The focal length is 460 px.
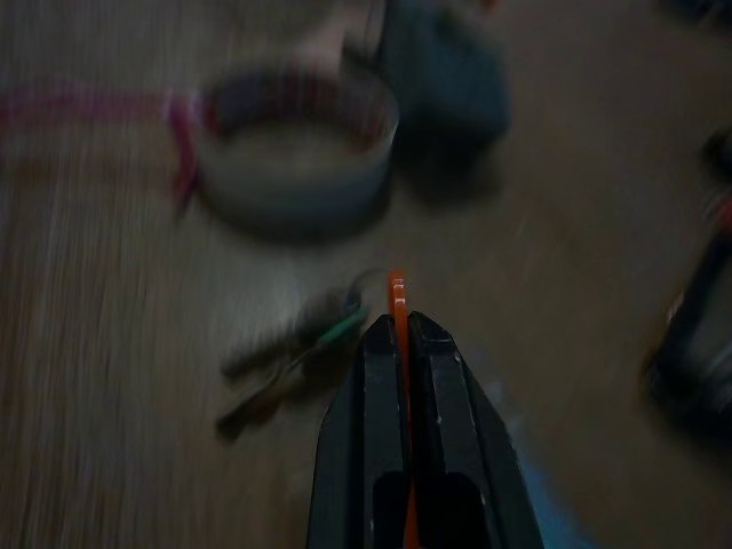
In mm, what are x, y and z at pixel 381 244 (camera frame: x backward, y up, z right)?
(-178, 12, 6)

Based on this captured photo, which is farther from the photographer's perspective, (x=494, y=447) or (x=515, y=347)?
(x=515, y=347)

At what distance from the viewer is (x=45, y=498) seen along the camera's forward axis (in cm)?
11.3

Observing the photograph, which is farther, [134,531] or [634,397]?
[634,397]

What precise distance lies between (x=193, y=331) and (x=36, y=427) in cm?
4.8

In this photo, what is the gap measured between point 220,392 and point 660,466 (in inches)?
5.37

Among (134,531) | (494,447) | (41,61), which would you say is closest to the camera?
(494,447)

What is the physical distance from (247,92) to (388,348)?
0.162m

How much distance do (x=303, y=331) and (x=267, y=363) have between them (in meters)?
0.015

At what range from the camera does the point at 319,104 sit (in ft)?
0.698

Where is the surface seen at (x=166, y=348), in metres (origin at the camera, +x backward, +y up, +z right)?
(-0.142, -0.023, -0.062)

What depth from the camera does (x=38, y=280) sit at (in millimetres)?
149

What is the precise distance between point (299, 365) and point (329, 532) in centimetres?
8.2

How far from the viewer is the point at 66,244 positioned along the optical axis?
0.159 meters

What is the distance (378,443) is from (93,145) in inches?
7.27

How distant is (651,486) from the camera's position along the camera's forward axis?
0.443 feet

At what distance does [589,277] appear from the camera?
0.185 meters

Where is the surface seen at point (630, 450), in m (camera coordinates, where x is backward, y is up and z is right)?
(-0.142, -0.055, 0.083)

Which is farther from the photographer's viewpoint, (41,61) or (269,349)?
(41,61)

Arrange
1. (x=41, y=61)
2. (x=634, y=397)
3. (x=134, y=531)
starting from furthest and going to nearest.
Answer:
1. (x=41, y=61)
2. (x=634, y=397)
3. (x=134, y=531)

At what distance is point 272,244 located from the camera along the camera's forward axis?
6.76 inches

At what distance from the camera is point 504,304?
0.557 ft

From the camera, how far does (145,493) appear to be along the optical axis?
0.384 ft
